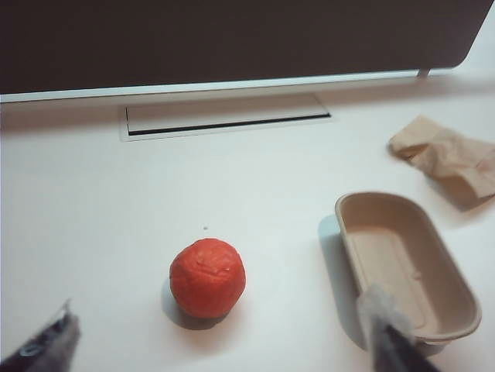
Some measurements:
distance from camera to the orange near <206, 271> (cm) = 31
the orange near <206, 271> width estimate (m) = 0.07
